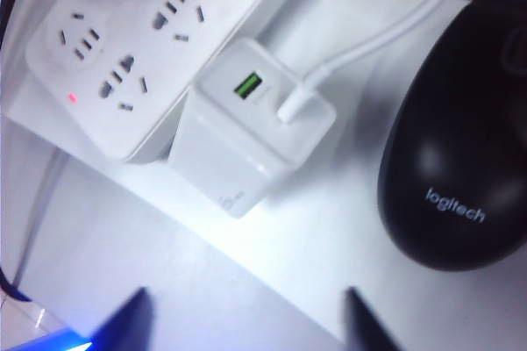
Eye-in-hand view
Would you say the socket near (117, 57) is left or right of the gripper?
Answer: From what I can see, left.
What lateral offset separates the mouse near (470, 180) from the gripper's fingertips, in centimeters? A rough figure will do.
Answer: It's 7 centimeters right.
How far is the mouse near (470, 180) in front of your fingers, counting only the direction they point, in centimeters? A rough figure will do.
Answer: 5 centimeters along the approach axis.
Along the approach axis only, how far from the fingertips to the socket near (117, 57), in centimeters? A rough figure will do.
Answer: About 12 centimeters along the axis.
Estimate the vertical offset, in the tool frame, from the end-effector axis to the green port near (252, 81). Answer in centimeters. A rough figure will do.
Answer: You'd move 3 centimeters up.
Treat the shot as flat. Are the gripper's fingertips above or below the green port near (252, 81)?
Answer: In the shot, the gripper's fingertips are below the green port near (252, 81).
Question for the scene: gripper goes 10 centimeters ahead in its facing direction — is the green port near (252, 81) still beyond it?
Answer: No.
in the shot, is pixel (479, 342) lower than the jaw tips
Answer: Yes.
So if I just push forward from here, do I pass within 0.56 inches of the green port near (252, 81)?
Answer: No.
